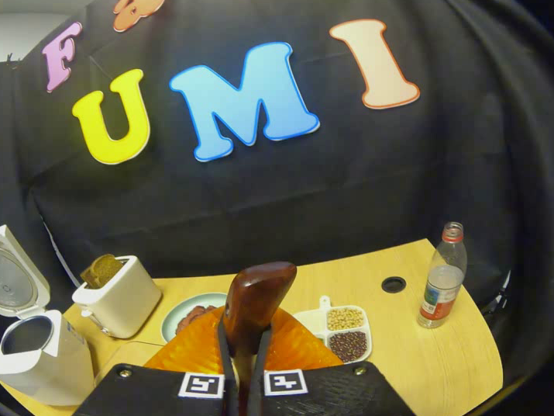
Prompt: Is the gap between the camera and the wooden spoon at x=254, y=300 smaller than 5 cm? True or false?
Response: false

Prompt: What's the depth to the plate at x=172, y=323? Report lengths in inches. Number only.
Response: 19.6

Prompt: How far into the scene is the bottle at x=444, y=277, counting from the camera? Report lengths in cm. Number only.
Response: 29.4

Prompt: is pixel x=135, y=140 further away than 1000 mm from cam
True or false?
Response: false

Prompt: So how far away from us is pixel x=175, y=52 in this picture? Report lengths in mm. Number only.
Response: 534

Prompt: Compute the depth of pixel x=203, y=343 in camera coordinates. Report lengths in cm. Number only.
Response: 9.3

